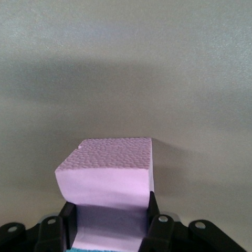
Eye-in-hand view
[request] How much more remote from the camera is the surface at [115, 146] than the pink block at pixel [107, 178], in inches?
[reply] 1.4
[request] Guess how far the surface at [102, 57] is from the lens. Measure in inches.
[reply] 6.3
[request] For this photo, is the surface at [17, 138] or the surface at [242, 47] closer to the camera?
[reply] surface at [242, 47]
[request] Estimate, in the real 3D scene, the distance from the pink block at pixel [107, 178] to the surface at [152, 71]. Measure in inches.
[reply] 3.5
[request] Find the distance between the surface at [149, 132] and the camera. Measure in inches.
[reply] 6.7
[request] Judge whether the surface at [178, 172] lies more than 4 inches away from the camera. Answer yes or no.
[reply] Yes
